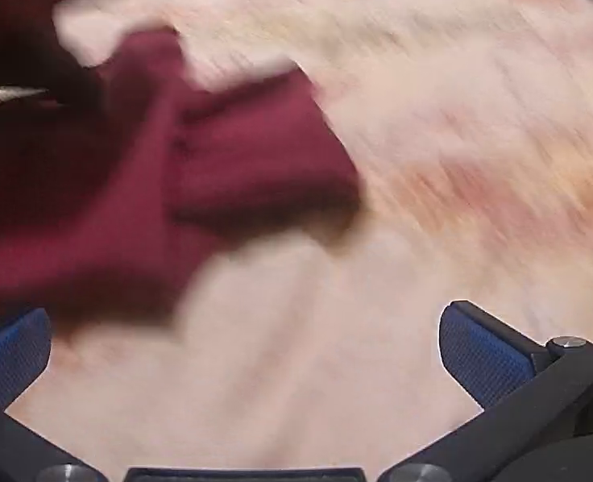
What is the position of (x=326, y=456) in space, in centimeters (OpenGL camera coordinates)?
(1.0, -6.5, -17.3)

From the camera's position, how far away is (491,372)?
0.366ft

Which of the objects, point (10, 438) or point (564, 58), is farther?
point (564, 58)

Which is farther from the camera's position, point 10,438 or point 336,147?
point 336,147

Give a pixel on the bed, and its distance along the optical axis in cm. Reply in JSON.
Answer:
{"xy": [519, 170], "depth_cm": 31.5}

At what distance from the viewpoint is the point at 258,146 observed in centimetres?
29.8

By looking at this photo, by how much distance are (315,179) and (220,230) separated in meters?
0.049

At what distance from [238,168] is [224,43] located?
1.123 ft

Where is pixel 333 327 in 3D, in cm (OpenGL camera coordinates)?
(1.4, -3.2, -22.4)

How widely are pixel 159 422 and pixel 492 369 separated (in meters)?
0.106

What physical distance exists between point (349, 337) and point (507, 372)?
115 mm

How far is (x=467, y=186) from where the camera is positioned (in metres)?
0.302

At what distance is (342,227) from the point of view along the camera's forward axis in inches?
10.85

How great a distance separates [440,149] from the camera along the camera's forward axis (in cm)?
33.9

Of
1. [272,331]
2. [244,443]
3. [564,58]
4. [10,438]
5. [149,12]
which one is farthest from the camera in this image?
[149,12]

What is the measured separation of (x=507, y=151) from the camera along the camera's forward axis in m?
0.335

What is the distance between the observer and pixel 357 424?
184mm

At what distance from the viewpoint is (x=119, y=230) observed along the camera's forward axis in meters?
0.233
